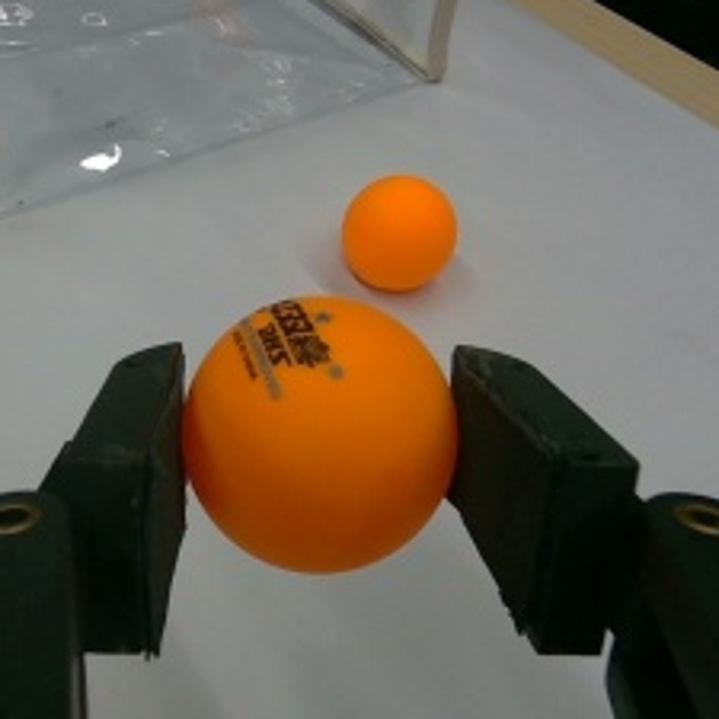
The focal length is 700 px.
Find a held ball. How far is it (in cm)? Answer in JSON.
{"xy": [321, 432], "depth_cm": 6.9}
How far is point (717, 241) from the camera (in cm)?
28.2
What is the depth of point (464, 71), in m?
0.352
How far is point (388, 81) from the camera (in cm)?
34.0
